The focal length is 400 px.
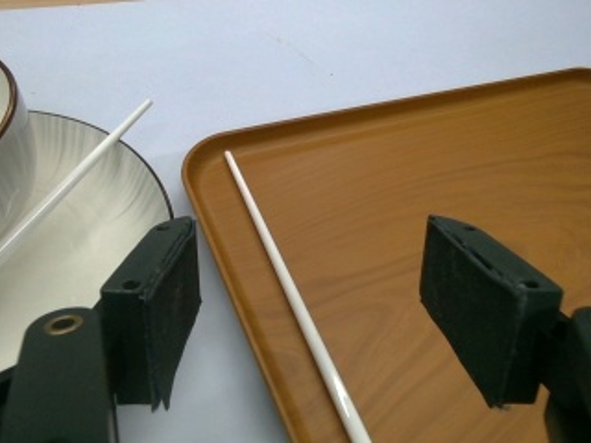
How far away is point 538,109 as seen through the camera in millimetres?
322

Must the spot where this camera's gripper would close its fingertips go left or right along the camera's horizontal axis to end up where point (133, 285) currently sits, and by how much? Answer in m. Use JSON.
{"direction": "left", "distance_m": 0.031}

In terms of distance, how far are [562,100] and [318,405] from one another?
32.5cm

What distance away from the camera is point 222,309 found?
175mm

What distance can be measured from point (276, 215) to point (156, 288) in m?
0.143

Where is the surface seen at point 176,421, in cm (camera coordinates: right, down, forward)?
(-4.4, 7.3, 14.3)

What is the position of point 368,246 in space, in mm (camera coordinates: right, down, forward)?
(37, 13, 207)

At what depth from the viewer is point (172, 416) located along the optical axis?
14.4cm

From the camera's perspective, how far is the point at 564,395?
0.067 metres

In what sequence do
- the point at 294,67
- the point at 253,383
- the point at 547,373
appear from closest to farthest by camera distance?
the point at 547,373 → the point at 253,383 → the point at 294,67

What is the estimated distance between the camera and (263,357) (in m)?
0.161

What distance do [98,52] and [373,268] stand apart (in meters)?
0.257

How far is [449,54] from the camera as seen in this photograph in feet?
1.203

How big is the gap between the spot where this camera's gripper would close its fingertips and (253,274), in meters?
0.076

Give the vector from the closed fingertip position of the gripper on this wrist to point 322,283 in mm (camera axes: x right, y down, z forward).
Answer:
(10, 21, 75)

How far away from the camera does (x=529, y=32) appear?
427 millimetres

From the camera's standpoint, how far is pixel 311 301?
0.595 ft

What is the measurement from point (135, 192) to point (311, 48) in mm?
222

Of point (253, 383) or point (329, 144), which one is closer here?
point (253, 383)

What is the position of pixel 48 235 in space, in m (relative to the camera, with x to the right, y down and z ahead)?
(-0.114, 0.006, 0.177)

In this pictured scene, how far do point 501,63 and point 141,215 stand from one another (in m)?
0.347

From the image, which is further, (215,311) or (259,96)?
(259,96)

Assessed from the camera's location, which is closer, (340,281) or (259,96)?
(340,281)

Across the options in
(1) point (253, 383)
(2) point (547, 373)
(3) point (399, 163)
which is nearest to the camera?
(2) point (547, 373)

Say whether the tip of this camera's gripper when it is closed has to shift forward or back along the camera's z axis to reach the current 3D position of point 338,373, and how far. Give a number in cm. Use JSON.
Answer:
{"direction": "forward", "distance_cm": 4.8}

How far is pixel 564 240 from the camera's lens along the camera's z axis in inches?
9.11

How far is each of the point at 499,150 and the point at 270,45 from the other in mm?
195
